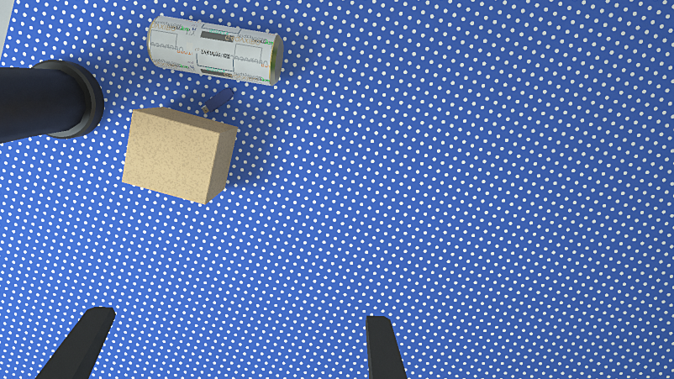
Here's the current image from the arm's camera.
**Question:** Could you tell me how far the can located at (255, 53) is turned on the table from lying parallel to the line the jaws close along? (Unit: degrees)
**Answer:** 8

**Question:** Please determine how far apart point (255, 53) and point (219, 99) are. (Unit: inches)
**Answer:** 3.3

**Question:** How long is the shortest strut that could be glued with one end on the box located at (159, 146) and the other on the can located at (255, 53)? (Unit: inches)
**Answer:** 1.8

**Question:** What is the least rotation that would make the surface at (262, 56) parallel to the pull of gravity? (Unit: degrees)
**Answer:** 88

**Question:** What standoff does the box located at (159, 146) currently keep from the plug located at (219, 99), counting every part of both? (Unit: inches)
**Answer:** 0.2

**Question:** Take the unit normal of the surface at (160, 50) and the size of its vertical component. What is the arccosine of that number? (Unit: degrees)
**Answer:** 20

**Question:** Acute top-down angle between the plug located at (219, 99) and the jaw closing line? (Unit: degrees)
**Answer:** 35

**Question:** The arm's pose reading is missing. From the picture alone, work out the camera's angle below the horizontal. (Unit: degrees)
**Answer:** 76

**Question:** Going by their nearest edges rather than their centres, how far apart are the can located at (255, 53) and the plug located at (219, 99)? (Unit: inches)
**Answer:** 0.6

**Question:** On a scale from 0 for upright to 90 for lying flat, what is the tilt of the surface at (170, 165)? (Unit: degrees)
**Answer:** 90

